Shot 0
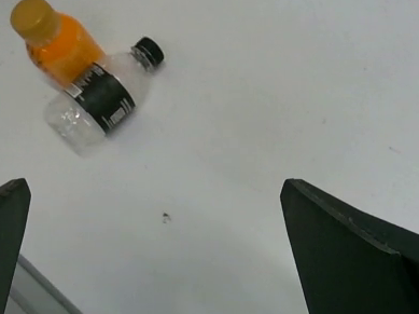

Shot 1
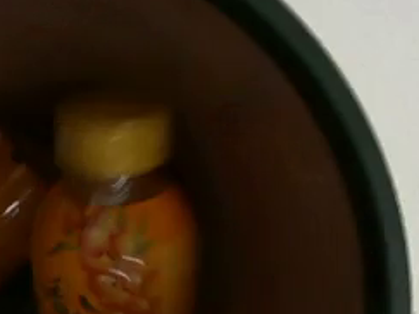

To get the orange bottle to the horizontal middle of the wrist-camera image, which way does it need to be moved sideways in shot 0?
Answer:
right
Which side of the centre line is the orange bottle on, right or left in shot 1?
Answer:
left
